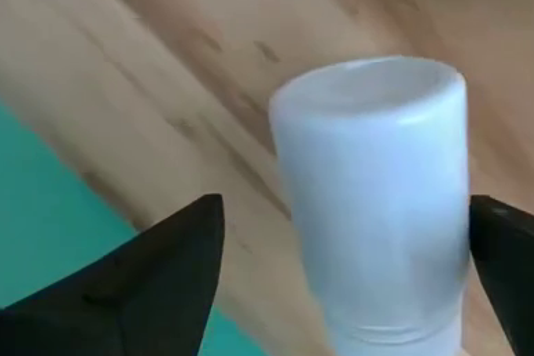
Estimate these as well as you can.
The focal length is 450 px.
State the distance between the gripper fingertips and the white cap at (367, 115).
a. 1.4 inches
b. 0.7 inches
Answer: a. 1.4 inches
